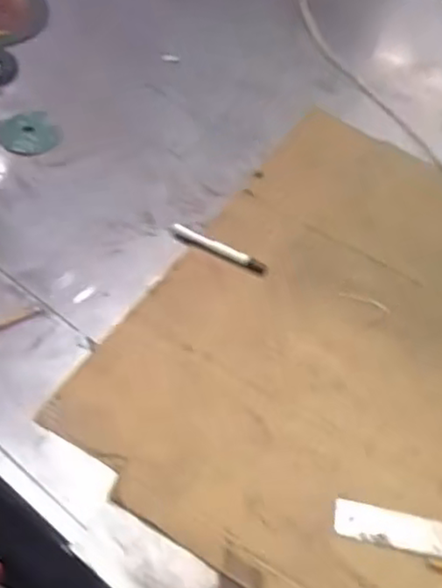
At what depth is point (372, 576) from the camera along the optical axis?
0.689 meters

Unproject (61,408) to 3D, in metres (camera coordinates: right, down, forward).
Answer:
(-0.185, 0.133, 0.777)

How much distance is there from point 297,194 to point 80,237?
0.324m

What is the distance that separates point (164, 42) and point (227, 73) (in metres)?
0.136

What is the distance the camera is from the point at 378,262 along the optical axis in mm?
967

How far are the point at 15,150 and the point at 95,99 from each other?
0.719 ft

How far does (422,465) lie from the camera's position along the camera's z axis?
0.772m

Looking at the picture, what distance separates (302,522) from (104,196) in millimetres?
549

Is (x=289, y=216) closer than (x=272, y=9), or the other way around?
(x=289, y=216)

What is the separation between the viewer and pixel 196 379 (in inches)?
32.52

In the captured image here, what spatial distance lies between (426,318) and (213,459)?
35.6 centimetres

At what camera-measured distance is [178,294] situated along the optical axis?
895 mm

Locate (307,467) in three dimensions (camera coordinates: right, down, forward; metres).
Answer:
(0.097, 0.196, 0.758)

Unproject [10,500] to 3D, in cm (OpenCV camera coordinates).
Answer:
(-23.5, 23.0, 73.2)

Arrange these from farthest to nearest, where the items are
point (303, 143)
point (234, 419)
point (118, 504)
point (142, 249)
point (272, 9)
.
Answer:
point (272, 9)
point (303, 143)
point (142, 249)
point (234, 419)
point (118, 504)

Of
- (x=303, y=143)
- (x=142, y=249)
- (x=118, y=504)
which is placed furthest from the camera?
(x=303, y=143)

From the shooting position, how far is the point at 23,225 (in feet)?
3.172

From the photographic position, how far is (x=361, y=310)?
0.917 metres

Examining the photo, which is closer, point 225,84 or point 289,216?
point 289,216

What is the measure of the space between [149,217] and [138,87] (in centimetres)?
30.7

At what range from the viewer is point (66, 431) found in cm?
76.0

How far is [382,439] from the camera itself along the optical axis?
0.789 m
